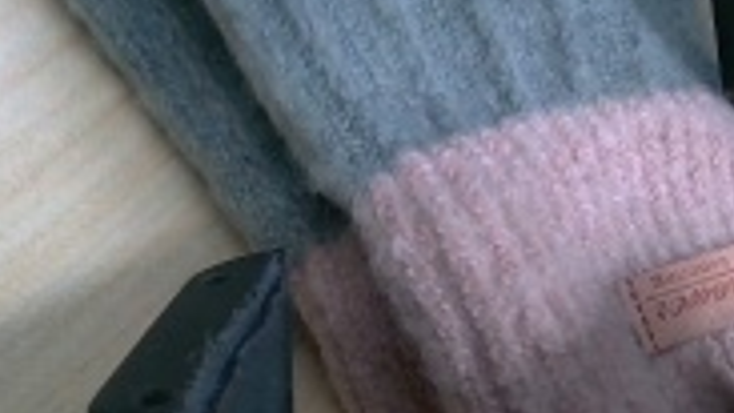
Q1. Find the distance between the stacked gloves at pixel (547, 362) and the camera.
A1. approximately 0.101 m

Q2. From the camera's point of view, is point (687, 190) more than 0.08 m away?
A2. yes

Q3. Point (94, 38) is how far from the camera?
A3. approximately 0.120 m

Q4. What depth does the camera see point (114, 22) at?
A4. approximately 0.115 m

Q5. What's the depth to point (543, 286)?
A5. approximately 0.105 m

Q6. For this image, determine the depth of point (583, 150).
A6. approximately 0.114 m

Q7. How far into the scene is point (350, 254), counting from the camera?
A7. approximately 0.111 m

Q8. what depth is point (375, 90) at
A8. approximately 0.110 m

